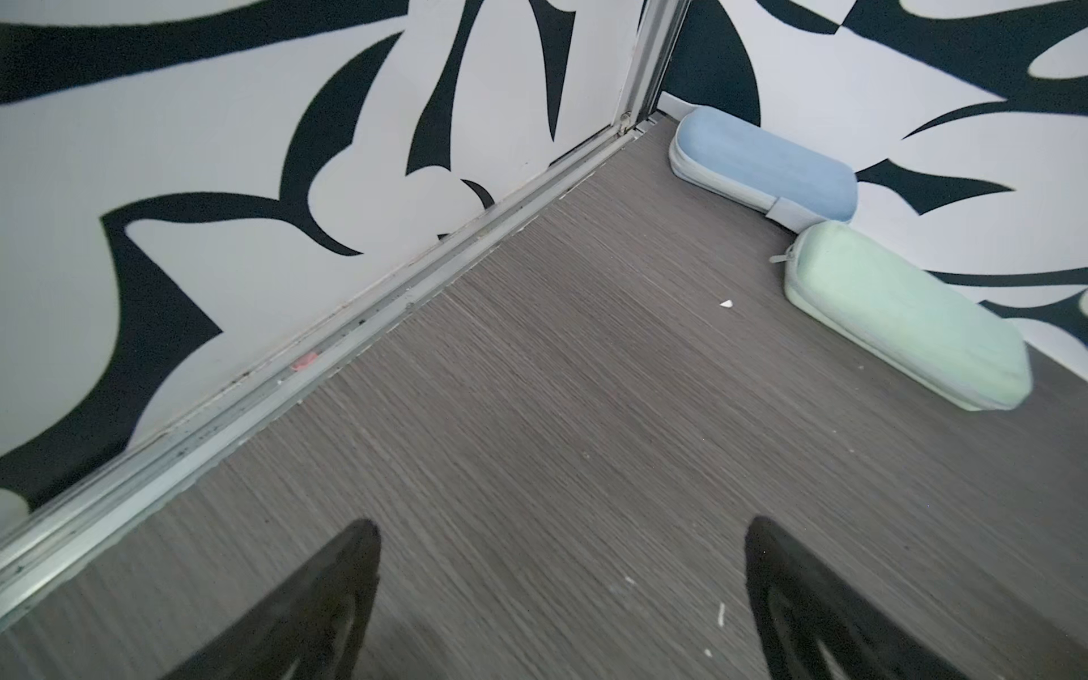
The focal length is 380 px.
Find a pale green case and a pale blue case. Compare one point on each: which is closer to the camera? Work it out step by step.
Pale green case: pixel (907, 318), depth ≈ 28.3 cm
Pale blue case: pixel (765, 165), depth ≈ 35.1 cm
Depths: 28.3 < 35.1
Answer: pale green case
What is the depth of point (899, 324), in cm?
28.2
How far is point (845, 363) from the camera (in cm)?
30.4
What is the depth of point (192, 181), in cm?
18.0
